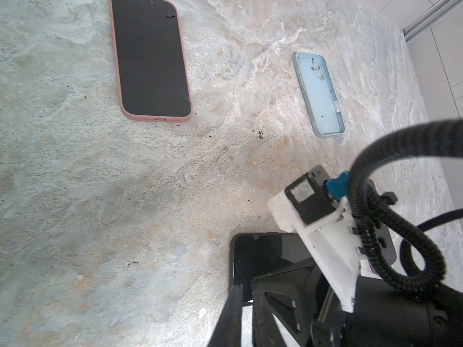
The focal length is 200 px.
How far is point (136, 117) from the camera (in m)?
0.21
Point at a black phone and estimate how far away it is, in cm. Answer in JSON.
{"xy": [261, 252], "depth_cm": 23.6}
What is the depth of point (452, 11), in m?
0.57
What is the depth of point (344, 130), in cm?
36.0
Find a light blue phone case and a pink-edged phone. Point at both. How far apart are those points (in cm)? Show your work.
Light blue phone case: pixel (319, 96), depth ~ 35.7 cm
Pink-edged phone: pixel (154, 91), depth ~ 21.6 cm
Offset in the image plane ~ 24.1 cm
Depth offset = 35.7 - 21.6 = 14.1 cm
Total distance = sqrt(offset in the image plane**2 + depth offset**2) = sqrt(24.1**2 + 14.1**2) = 27.9 cm
